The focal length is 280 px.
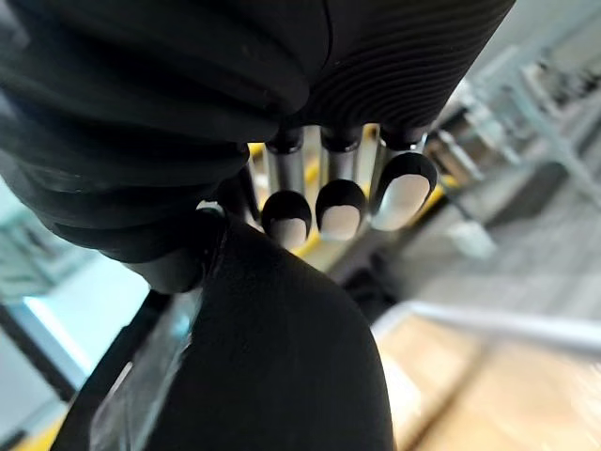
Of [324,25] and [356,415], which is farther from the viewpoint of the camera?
[356,415]

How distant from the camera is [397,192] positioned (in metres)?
0.11

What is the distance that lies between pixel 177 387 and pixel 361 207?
0.09 meters

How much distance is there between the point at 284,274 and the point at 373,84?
5.9 cm

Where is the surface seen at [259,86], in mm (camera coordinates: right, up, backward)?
(-7, 32, -62)

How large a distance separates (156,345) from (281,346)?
42mm

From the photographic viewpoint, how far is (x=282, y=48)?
6.0 centimetres

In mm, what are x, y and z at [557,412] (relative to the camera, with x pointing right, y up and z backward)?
(137, -91, -143)

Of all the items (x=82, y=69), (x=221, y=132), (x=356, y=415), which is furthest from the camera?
(x=356, y=415)

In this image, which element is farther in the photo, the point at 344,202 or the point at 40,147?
the point at 344,202

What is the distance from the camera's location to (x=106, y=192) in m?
0.07

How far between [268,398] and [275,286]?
0.03m

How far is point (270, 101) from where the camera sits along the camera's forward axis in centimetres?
6.8

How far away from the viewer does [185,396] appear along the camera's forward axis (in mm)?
61

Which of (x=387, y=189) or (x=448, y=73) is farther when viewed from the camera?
(x=387, y=189)

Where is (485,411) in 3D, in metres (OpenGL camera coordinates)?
(0.118, -0.107, -0.172)

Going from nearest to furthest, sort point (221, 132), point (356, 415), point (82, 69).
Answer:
point (82, 69), point (221, 132), point (356, 415)

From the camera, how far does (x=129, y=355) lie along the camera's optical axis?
0.308 ft

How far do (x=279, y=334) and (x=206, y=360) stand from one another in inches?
0.84

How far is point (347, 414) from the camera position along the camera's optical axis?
0.320 feet

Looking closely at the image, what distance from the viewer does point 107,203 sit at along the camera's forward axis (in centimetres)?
7.5

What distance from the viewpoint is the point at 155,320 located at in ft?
0.32
